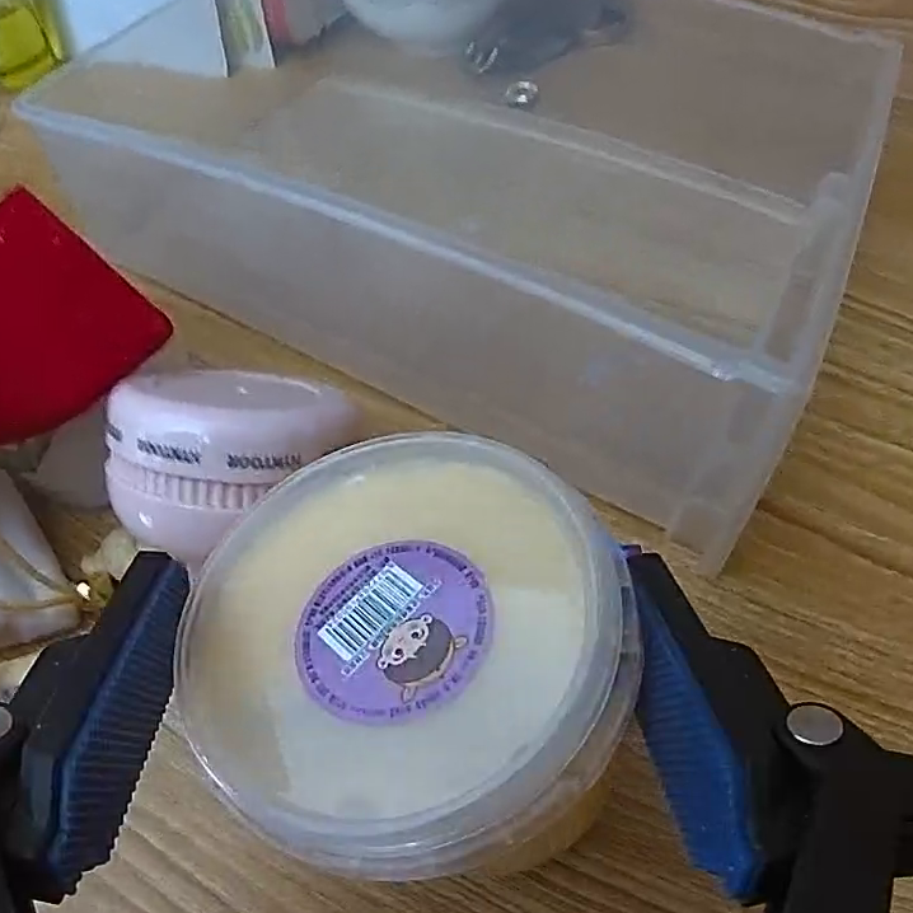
| gripper opening for the purple sticker at [394, 632] (cm) | 2.8 |
